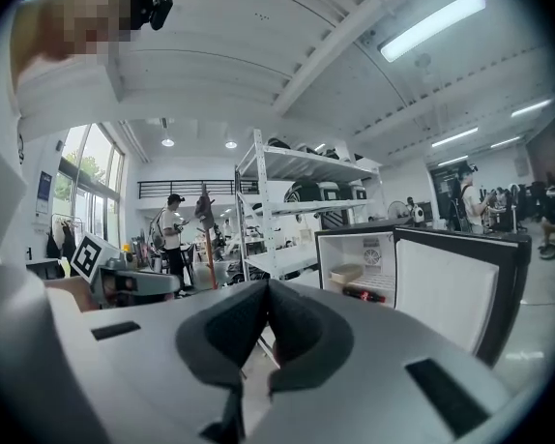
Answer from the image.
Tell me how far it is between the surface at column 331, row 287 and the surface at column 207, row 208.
Around 1.00 m.

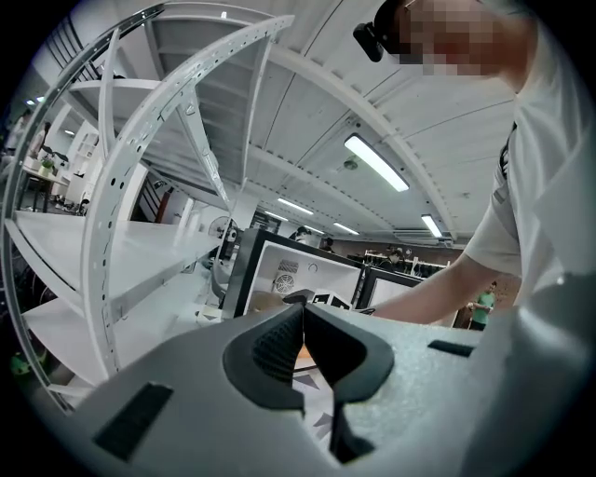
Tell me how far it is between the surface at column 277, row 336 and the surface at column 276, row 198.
Around 4.65 m.

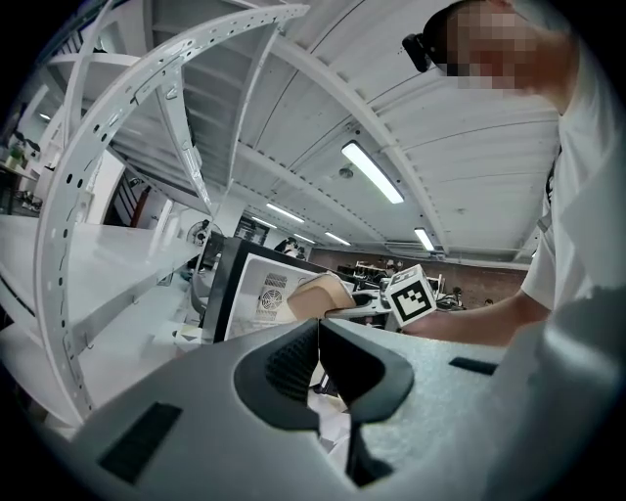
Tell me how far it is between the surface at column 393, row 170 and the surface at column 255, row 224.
Around 3.99 m.

